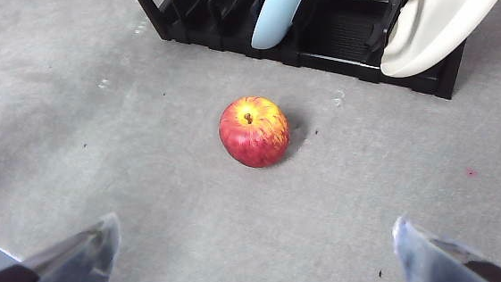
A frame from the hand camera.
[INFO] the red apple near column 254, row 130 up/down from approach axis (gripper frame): 0.053 meters down.
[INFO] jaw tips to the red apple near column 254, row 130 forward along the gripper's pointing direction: 0.265 meters.
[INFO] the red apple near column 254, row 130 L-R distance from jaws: 0.005 meters left.
